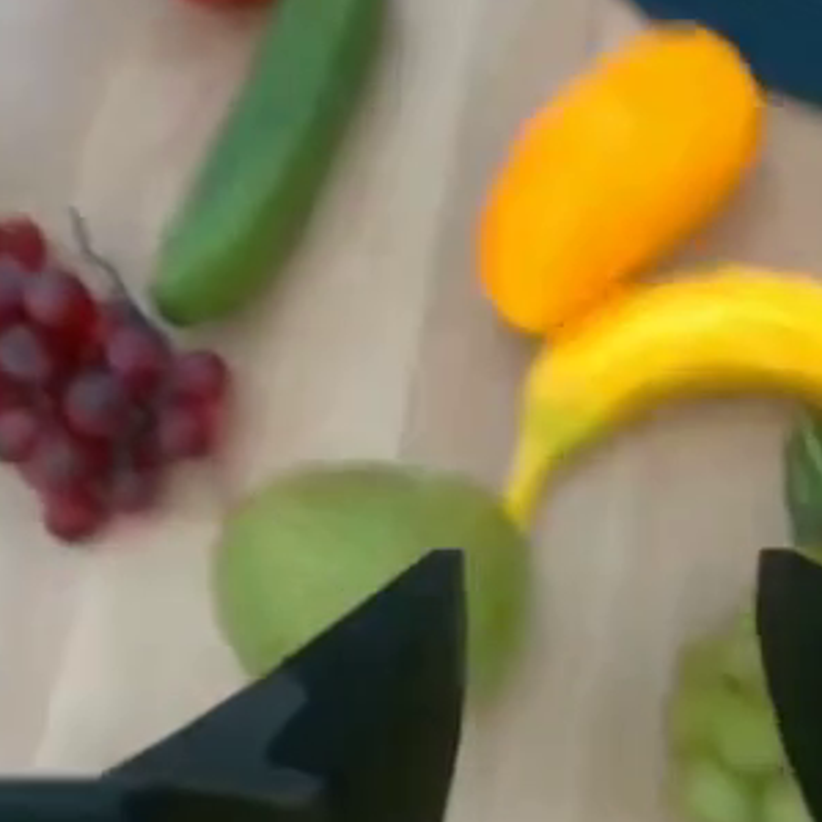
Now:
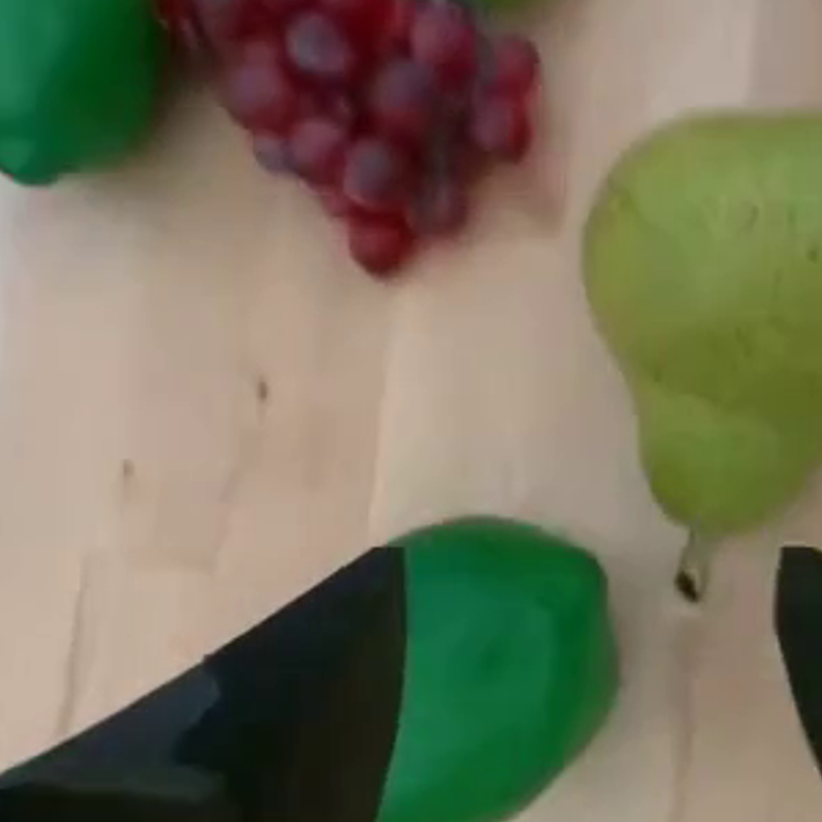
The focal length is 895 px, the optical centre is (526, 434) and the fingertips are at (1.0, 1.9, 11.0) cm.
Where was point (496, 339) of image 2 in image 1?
[169, 609]
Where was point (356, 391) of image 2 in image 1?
[38, 647]
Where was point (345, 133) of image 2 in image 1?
[41, 424]
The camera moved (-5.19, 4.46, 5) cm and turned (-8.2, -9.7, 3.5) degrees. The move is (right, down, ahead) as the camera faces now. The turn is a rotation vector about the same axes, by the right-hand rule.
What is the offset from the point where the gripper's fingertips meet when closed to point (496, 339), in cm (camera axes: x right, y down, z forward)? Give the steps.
In image 1: (169, 609)
Lens distortion: small
With the camera's turn undone = (169, 609) rotated by (8.2, 9.7, -3.5) degrees = (346, 489)
Parallax in x = 346 - 496 = -150 px
Pixels from centre = 346 - 526 = -180 px
Depth = (focal length × move right - pixels from centre × move ahead) / parallax = (895 × (-5.19) - (-180) × 5) / (-150) = (-4645.05 - (-900)) / (-150) = -3745.05 / (-150) = 25.0 cm
Right of the camera = (x - centre x) × depth / focal length = (496 - 526) × 25.0 / 895 = -0.8 cm
Down from the camera = (y - centre y) × depth / focal length = (339 - 434) × 25.0 / 895 = -2.7 cm
From the fingertips = (right, down, depth) - fingertips = (-0.8, -2.7, 25.0) - (1.0, 1.9, 11.0) = (-1.8, -4.6, 14.0) cm
Between the fingers? no
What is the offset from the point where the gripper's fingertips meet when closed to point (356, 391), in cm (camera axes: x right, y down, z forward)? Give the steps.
In image 1: (38, 647)
Lens distortion: small
With the camera's turn undone = (38, 647) rotated by (8.2, 9.7, -3.5) degrees = (237, 527)
Parallax in y = 527 - 391 = 136 px
Pixels from centre = 527 - 434 = 93 px
Depth = (focal length × move down - pixels from centre × move ahead) / parallax = (895 × 4.46 - 93 × 5) / 136 = (3991.7 - 465) / 136 = 3526.7 / 136 = 25.9 cm
Right of the camera = (x - centre x) × depth / focal length = (356 - 526) × 25.9 / 895 = -4.9 cm
Down from the camera = (y - centre y) × depth / focal length = (391 - 434) × 25.9 / 895 = -1.2 cm
From the fingertips = (right, down, depth) - fingertips = (-4.9, -1.2, 25.9) - (1.0, 1.9, 11.0) = (-5.9, -3.1, 14.9) cm
Between the fingers? no
